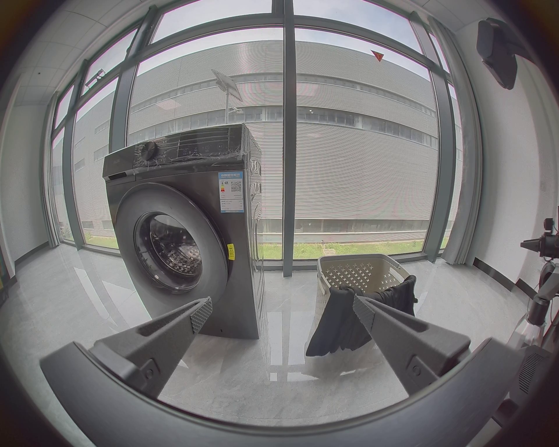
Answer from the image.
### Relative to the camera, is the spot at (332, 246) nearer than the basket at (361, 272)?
No

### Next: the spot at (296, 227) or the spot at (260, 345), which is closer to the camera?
spot at (260, 345)

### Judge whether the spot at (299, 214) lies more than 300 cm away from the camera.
No

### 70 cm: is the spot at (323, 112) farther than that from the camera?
Yes

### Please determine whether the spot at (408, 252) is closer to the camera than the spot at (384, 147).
No

